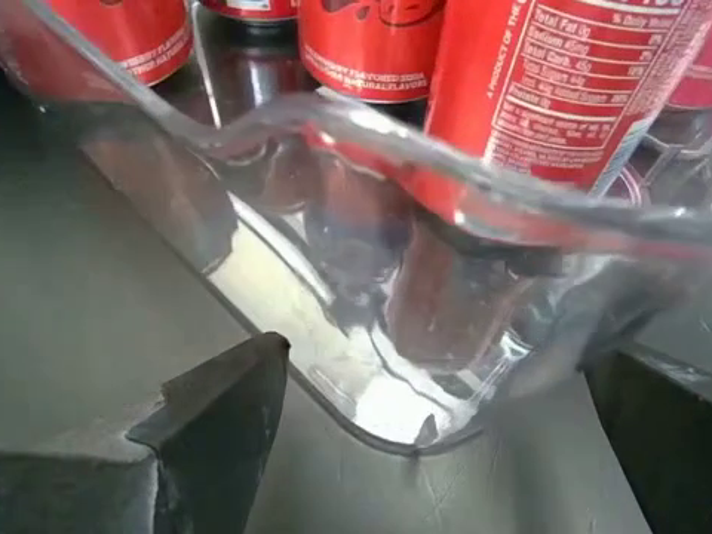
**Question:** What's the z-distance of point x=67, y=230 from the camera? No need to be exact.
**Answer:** 0.16 meters from the camera.

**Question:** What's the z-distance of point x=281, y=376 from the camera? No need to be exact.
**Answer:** 0.10 meters from the camera.

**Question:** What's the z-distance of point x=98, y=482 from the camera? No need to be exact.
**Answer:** 0.05 meters from the camera.

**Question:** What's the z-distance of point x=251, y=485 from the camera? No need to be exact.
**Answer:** 0.09 meters from the camera.

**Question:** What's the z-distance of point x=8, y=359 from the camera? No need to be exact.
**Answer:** 0.14 meters from the camera.

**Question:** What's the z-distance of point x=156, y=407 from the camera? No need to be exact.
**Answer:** 0.07 meters from the camera.

